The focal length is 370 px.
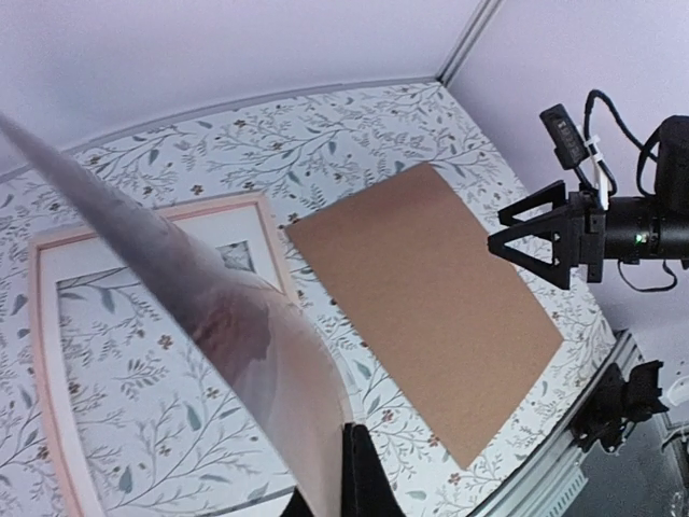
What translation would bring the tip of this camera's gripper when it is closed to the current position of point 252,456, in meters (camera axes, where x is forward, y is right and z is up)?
(0.260, -0.098, -0.170)

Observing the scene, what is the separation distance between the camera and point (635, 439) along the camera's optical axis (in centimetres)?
50.4

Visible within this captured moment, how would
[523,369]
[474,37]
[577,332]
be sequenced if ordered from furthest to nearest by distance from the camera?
[474,37], [577,332], [523,369]

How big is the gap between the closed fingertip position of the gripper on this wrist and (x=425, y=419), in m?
0.38

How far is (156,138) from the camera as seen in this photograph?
493 millimetres

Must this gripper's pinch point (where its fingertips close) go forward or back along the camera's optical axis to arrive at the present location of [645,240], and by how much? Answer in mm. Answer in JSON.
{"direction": "forward", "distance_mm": 141}

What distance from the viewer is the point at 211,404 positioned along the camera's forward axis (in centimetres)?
36.5

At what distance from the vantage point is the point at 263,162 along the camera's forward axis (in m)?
0.53

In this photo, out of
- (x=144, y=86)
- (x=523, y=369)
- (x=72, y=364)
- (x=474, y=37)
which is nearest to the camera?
(x=72, y=364)

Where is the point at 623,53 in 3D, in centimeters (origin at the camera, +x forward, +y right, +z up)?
(45.2, 50.4, 35.7)

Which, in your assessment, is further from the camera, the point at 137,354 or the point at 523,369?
the point at 523,369

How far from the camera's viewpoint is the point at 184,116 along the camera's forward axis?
52.5 cm

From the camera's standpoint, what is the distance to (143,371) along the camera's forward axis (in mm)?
358

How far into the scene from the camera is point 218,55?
0.48 meters

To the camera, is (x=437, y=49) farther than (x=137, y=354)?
Yes

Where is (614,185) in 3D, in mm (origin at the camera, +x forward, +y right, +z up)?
(246, 229, 57)

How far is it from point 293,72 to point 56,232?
1.508 feet

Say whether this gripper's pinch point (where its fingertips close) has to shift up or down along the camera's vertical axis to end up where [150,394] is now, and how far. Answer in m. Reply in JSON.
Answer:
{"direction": "down", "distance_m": 0.104}

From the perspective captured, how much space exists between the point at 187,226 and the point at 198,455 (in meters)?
0.28

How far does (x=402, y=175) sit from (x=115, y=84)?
470 mm

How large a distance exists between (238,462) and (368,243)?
33.1cm

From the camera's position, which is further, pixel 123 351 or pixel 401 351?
pixel 401 351

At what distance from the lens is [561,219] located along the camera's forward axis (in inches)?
9.71

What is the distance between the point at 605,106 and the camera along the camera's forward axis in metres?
0.53

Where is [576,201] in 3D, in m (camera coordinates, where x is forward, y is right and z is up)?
(0.262, 0.196, 0.043)

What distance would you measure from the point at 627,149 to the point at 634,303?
320 mm

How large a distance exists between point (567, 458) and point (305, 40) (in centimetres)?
80.9
